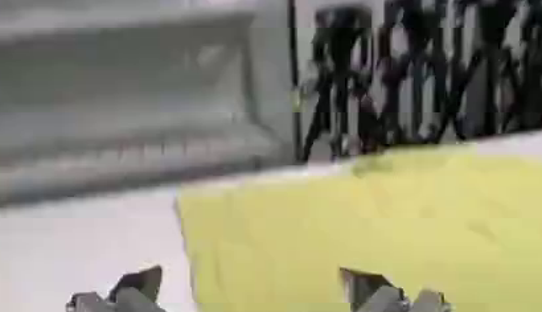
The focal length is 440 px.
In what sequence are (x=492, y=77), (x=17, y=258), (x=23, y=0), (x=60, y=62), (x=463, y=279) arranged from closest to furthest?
(x=463, y=279) → (x=17, y=258) → (x=23, y=0) → (x=60, y=62) → (x=492, y=77)

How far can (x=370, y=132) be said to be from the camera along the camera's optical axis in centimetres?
127.1

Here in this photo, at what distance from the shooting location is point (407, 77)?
1.40 metres

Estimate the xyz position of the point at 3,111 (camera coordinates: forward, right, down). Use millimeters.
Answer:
(1276, -832, -139)

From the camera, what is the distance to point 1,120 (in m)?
1.28

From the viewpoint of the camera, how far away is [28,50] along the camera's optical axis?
1.26 meters

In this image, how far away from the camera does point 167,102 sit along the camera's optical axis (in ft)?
4.61

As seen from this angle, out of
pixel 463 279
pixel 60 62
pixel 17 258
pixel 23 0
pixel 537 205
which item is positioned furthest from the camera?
pixel 60 62

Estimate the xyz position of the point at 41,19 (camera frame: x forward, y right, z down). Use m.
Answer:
(0.919, -0.506, -0.302)

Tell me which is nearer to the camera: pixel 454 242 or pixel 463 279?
pixel 463 279

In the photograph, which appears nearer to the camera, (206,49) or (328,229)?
(328,229)

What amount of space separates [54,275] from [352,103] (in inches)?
39.95

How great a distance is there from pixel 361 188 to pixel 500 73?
3.611 ft

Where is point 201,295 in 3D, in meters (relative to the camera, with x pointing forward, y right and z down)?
(0.342, -0.056, 0.112)

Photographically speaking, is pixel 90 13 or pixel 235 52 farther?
pixel 235 52

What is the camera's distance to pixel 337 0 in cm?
169.9

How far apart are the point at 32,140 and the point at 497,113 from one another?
144.1 centimetres

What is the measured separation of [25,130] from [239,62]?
0.71m

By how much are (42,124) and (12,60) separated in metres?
0.21

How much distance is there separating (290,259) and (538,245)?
21.7cm

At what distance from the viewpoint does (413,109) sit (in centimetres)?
140.9

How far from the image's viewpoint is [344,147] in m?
1.29

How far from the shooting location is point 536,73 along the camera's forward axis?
1.45 metres
